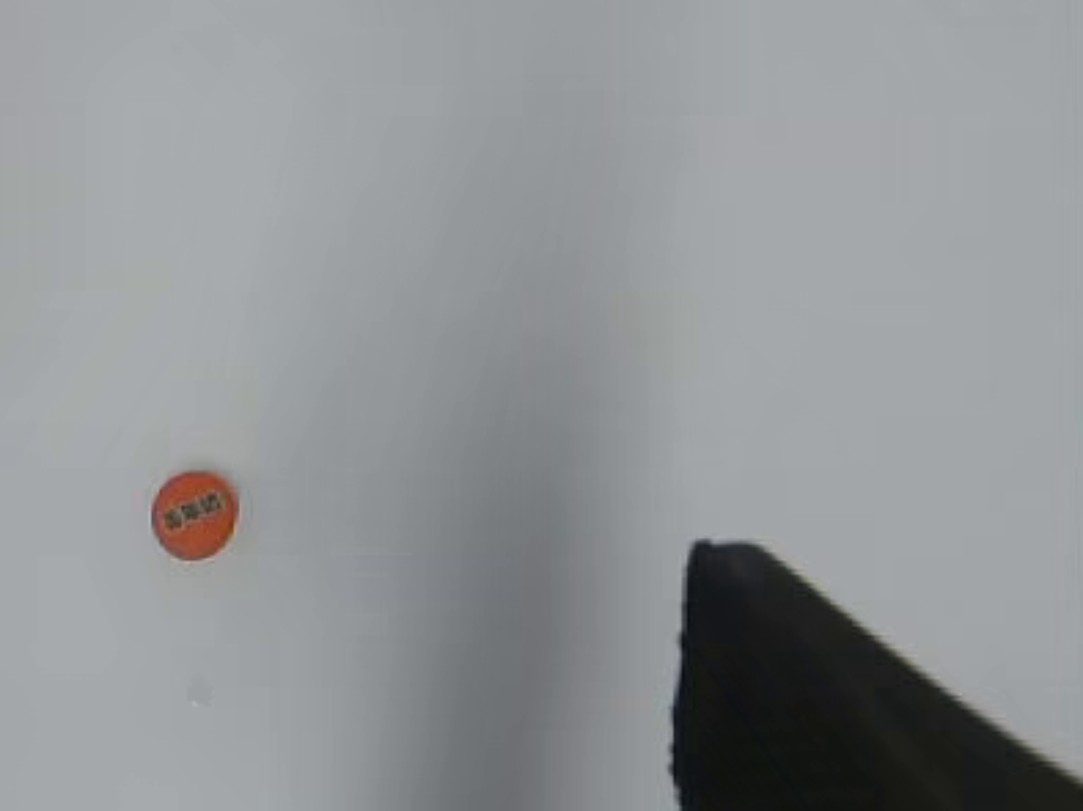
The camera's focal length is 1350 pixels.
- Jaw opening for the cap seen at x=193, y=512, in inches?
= 1.1
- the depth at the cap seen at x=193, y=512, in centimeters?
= 46.2
